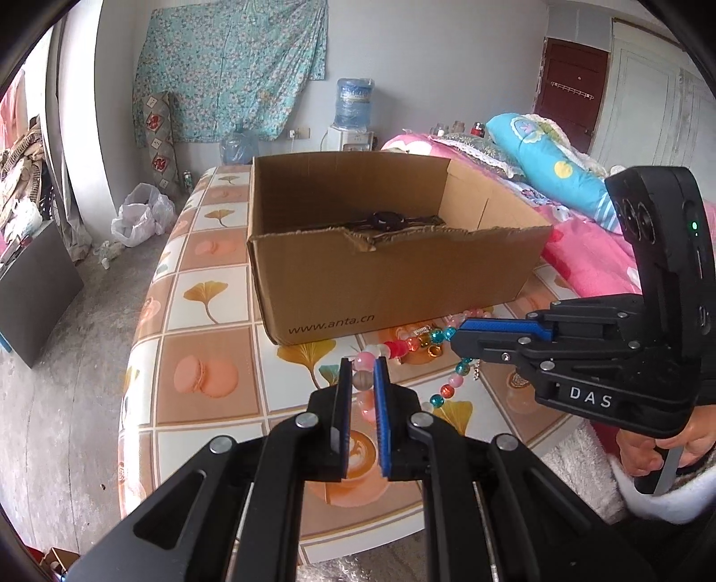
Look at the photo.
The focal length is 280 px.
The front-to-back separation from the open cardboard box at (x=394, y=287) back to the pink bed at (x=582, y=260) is 14.7 centimeters.
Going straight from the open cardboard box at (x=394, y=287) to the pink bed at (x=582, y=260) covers 41.0 centimeters.
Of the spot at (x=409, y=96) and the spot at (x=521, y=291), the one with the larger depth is the spot at (x=409, y=96).
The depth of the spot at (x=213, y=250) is 34.1 centimeters.
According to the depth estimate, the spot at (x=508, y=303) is 31.9 centimeters from the camera.
